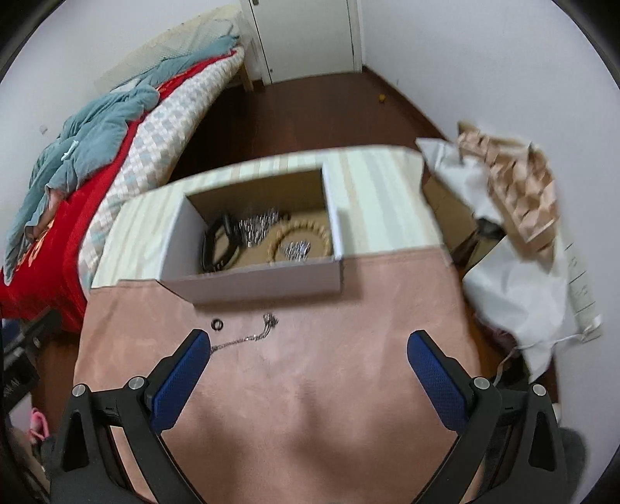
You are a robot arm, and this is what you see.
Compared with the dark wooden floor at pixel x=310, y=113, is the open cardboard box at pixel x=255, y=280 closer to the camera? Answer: Yep.
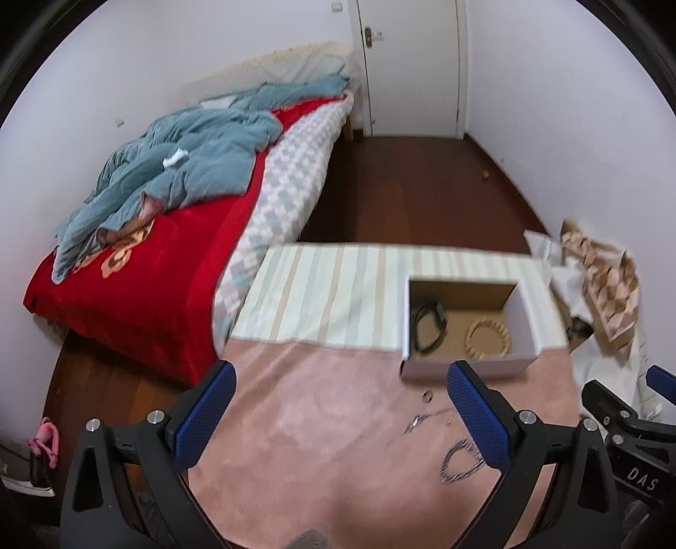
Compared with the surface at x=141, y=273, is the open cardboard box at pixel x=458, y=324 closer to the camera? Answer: Yep.
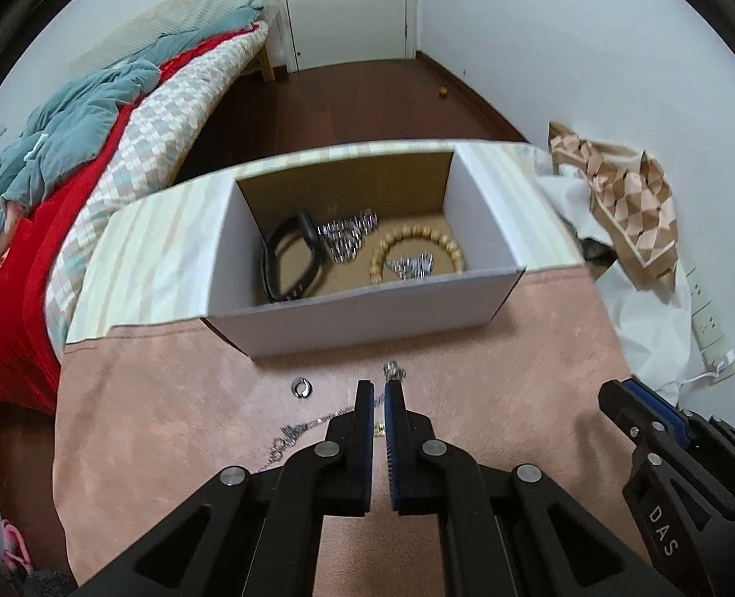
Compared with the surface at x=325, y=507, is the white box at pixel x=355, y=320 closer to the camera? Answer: Nope.
